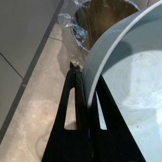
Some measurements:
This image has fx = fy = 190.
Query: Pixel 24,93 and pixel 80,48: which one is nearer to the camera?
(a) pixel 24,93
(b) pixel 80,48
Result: (b)
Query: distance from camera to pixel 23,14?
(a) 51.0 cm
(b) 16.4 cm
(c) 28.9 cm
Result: (a)
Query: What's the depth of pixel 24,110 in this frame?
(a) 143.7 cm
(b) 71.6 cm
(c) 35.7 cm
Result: (b)
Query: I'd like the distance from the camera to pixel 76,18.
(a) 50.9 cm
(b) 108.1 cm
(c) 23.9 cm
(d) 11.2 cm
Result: (a)
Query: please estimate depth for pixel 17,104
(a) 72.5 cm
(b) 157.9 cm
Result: (a)
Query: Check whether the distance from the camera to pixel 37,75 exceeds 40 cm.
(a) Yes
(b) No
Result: (a)
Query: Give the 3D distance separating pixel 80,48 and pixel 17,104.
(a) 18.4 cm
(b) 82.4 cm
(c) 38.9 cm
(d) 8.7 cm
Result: (c)
